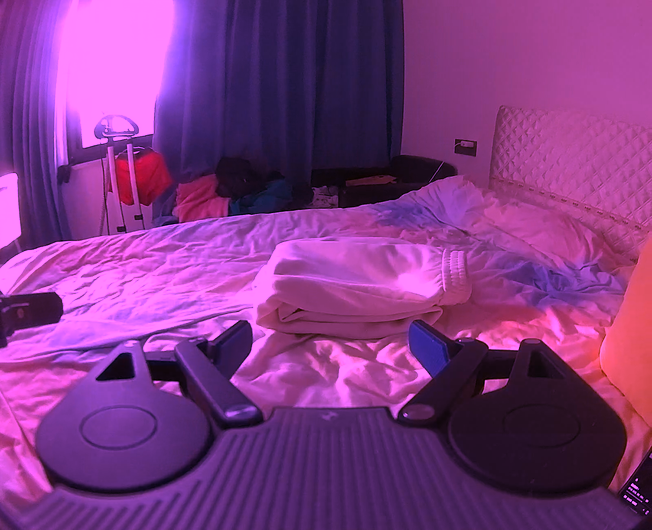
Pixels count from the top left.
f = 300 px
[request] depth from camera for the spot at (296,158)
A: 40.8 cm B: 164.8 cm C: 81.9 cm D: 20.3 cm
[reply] B
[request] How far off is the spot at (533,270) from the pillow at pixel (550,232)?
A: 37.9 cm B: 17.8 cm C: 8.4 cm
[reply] B
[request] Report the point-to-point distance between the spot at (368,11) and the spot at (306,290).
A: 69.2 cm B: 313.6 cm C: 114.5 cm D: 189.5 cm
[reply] D
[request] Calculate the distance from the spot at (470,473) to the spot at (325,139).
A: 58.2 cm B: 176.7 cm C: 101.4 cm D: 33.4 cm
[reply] B
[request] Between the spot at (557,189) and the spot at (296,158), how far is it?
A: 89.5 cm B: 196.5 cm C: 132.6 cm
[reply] C
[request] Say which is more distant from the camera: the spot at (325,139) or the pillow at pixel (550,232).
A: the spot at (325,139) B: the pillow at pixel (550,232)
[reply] A
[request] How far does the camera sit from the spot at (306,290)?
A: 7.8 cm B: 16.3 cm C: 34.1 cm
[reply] C
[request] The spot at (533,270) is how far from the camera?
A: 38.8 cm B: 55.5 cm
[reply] B
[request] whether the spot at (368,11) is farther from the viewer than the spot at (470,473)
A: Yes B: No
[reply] A
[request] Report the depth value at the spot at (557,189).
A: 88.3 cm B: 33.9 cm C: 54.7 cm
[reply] A
